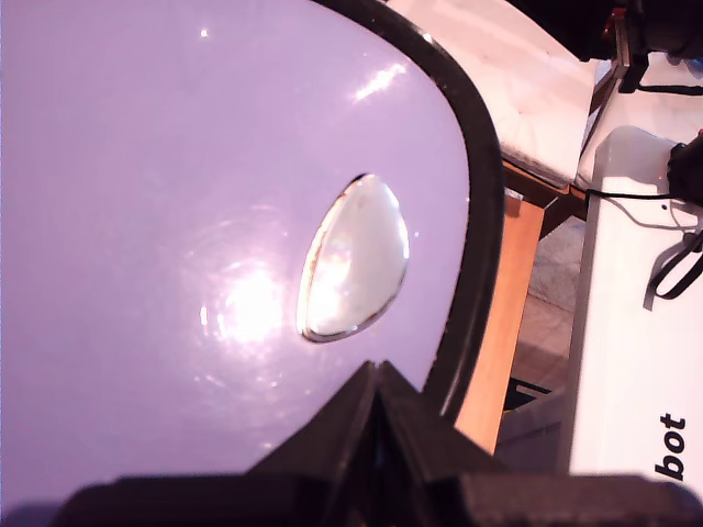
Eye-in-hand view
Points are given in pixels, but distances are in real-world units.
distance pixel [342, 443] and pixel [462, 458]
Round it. 0.02 m
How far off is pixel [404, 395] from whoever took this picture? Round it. 0.11 m
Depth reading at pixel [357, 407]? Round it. 0.10 m
